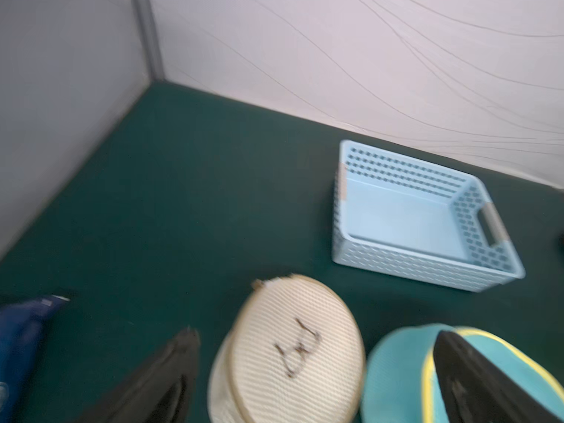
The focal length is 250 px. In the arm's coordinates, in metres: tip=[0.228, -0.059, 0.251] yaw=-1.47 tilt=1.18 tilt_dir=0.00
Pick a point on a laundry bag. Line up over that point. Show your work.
Laundry bag: pixel (287, 376)
Where the gripper would land: (269, 394)
Gap right in the picture ≈ 0.015 m
Gap up in the picture ≈ 0.014 m
Picture right, in the arm's axes = (cos(yaw), sin(yaw)) = (cos(-1.47), sin(-1.47)) = (0.101, -0.995)
Picture up, in the arm's axes = (-sin(yaw), cos(yaw)) = (0.995, 0.101)
Move = gap right × picture right + gap up × picture up = 0.015 × (0.101, -0.995) + 0.014 × (0.995, 0.101) = (0.015, -0.014) m
Goal = tip + move = (0.228, -0.059) + (0.015, -0.014) = (0.243, -0.073) m
Distance to move = √(0.015² + (-0.014)²) = 0.021 m
Already lined up (within 0.02 m)? 0.021 ≥ 0.02, so no
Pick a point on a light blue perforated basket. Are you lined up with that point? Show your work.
Light blue perforated basket: pixel (418, 226)
Where the gripper would land: (269, 394)
Gap right in the picture ≈ 0.266 m
Gap up in the picture ≈ 0.264 m
Picture right, in the arm's axes = (cos(yaw), sin(yaw)) = (cos(-1.47), sin(-1.47)) = (0.101, -0.995)
Picture up, in the arm's axes = (-sin(yaw), cos(yaw)) = (0.995, 0.101)
Move = gap right × picture right + gap up × picture up = 0.266 × (0.101, -0.995) + 0.264 × (0.995, 0.101) = (0.290, -0.238) m
Goal = tip + move = (0.228, -0.059) + (0.290, -0.238) = (0.518, -0.297) m
Distance to move = √(0.290² + (-0.238)²) = 0.375 m
Lined up (within 0.02 m)? 0.375 ≥ 0.02, so no
